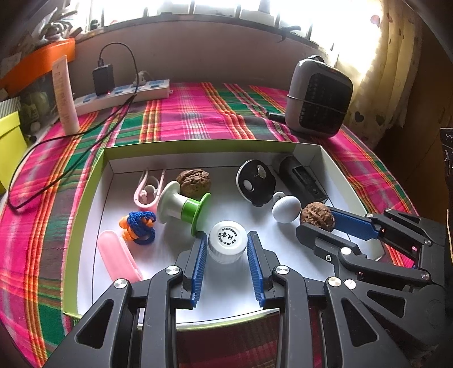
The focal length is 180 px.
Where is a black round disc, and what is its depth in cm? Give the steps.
Location: (256, 183)
Edge pixels: (239, 168), (272, 196)
Apparent size = √((272 − 239)² + (196 − 168)²) = 43 px
Real size ≈ 3.9 cm
Depth = focal length × real size ÷ apparent size = 180 × 3.9 ÷ 43 = 16.3 cm
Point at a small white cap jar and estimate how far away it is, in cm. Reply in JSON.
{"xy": [227, 242], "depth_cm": 11.0}
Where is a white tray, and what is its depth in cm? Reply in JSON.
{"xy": [334, 167], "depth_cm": 16.4}
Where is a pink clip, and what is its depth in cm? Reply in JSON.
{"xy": [149, 188], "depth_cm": 13.5}
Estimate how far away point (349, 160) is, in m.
0.249
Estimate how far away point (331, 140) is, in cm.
28.3
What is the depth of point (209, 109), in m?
0.283
